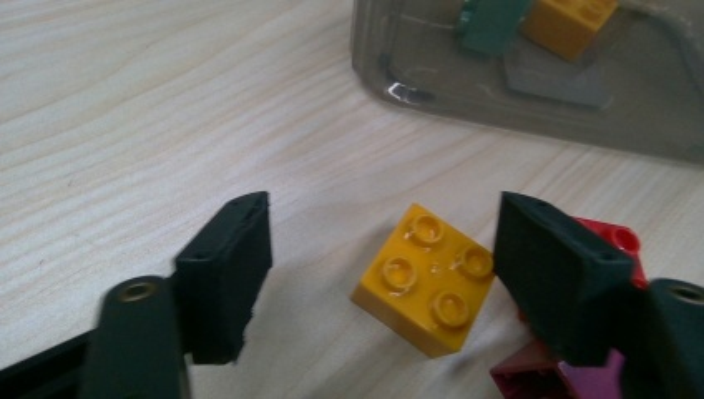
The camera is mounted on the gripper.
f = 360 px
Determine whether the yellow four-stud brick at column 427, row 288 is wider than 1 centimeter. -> Yes
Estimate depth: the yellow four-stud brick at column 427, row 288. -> 99 millimeters.
